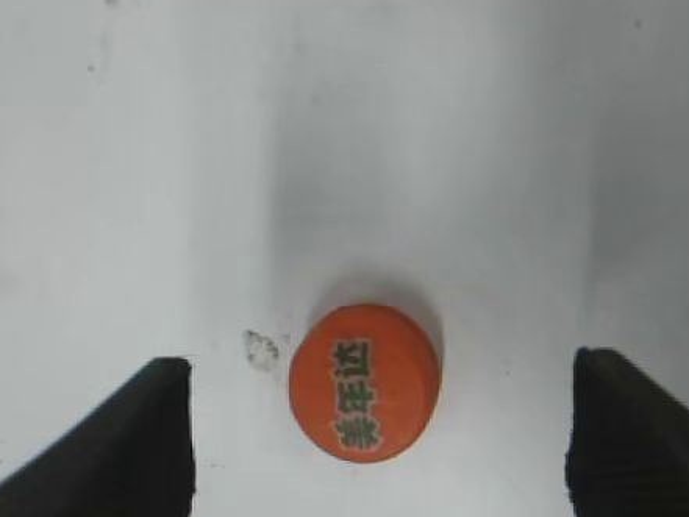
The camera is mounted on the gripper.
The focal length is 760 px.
1. Check: the spot at (377, 238) nearer than 0.09 metres to camera?
no
2. How far into the scene is the spot at (496, 63), counting from the camera? Reply in plain English.
The distance between the lens and the spot at (496, 63) is 0.138 metres.
3. Depth to the spot at (188, 339), please. Reply in plain English.
By my estimate, the spot at (188, 339) is 0.164 metres from the camera.
